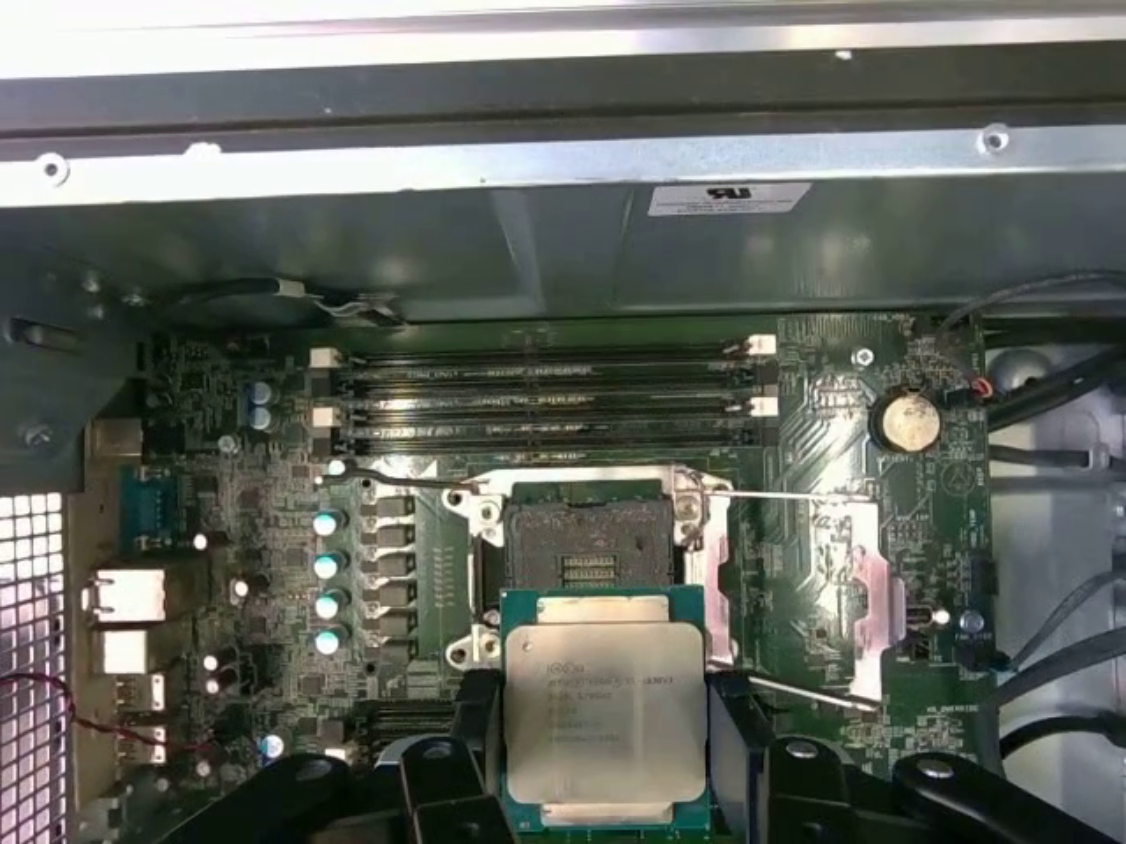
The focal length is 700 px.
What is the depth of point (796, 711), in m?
0.245
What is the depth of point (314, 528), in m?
0.242
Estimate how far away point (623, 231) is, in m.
0.157
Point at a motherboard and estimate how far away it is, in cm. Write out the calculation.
Pixel: (345, 496)
Edges: (91, 592), (988, 538)
Size in the image = sqrt((988 - 91)**2 + (592 - 538)**2) = 899 px
Real size ~ 30.3 cm
Distance from the camera = focal length * real size / size in the image = 700 * 30.3 / 899 = 23.6 cm
